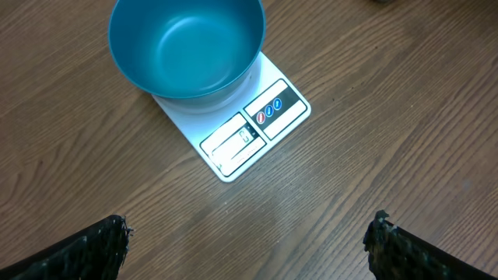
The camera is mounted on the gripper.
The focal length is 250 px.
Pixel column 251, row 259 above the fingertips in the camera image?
no
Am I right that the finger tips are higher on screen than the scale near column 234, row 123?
no
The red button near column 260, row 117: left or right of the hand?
right
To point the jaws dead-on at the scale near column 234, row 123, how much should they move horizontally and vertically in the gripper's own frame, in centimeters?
2.0 cm to the left; 5.2 cm down
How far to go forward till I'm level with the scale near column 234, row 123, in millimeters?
234 mm
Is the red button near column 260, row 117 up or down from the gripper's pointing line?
down
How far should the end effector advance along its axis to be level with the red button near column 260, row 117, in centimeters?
24.1 cm
